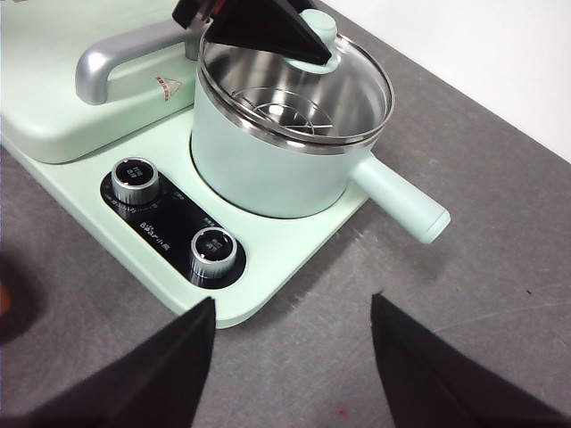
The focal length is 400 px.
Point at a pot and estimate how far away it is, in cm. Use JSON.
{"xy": [286, 129], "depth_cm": 26.8}
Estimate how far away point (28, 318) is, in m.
0.297
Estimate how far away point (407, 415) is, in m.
0.094
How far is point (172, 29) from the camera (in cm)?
33.6
